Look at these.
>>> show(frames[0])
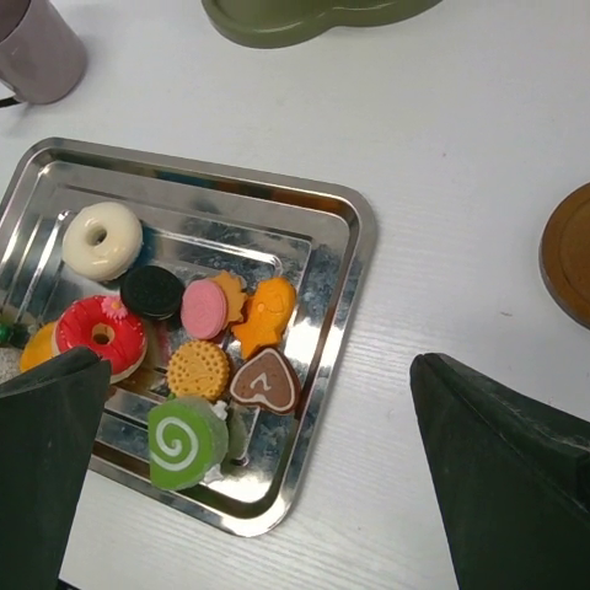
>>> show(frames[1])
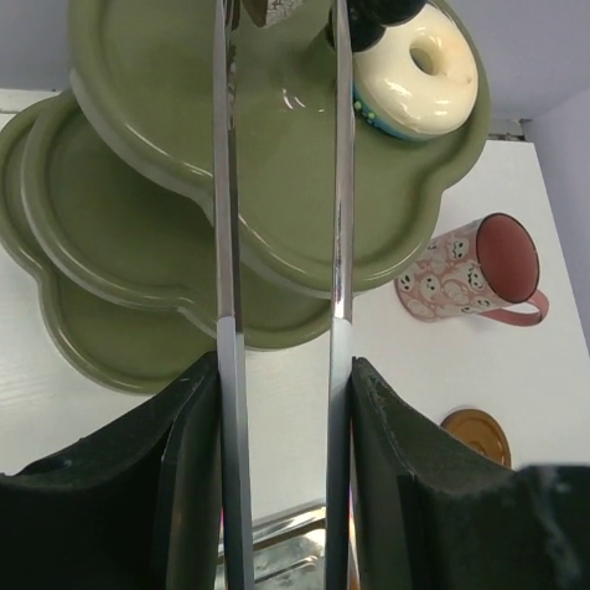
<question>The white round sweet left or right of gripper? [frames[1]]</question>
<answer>right</answer>
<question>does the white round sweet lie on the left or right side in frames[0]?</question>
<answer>left</answer>
